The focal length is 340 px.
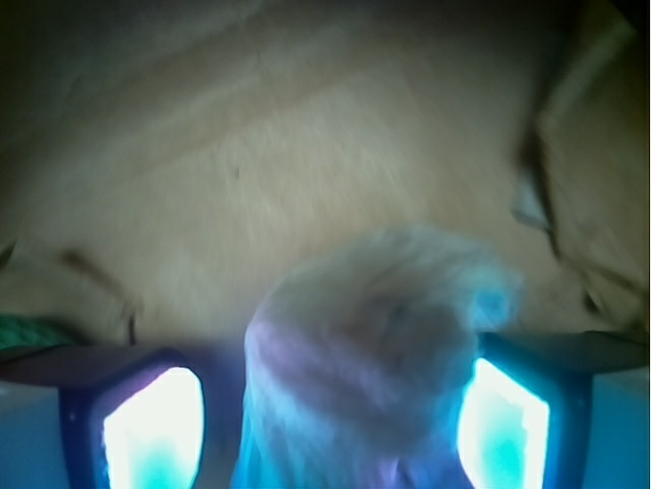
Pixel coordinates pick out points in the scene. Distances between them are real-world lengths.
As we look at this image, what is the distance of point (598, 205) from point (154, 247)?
0.121m

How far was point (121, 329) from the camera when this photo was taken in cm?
8.8

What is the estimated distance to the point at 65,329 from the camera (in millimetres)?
87

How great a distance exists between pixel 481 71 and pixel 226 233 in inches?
3.18

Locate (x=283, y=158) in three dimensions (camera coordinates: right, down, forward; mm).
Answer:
(-7, -24, 90)

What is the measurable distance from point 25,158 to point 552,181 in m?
0.143

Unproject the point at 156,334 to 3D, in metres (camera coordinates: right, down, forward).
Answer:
(-0.041, 0.023, 0.089)

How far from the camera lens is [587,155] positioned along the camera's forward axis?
0.277 feet

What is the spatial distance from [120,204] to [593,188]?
0.128 metres

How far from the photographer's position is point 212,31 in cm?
8.6

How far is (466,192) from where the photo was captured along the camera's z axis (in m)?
0.088

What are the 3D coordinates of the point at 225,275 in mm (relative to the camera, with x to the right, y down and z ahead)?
(-23, 7, 90)

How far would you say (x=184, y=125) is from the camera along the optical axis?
89mm

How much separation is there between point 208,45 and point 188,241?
0.172 feet

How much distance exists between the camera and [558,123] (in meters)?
0.085

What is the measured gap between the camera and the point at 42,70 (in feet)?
0.268

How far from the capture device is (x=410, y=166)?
0.292 ft

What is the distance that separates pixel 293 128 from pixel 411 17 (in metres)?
0.043
